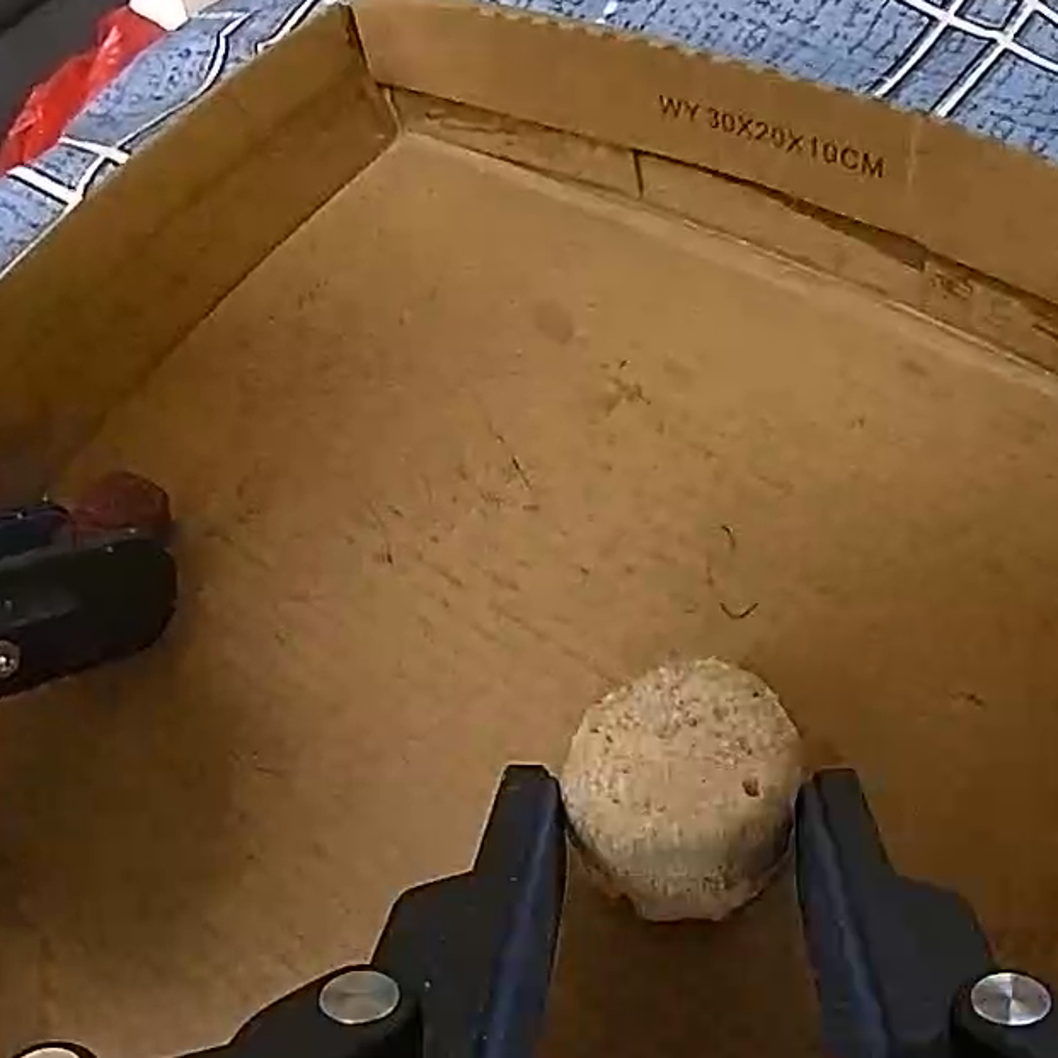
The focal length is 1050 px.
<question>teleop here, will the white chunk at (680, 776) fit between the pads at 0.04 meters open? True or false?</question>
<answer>true</answer>
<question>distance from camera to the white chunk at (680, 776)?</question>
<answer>0.111 meters</answer>
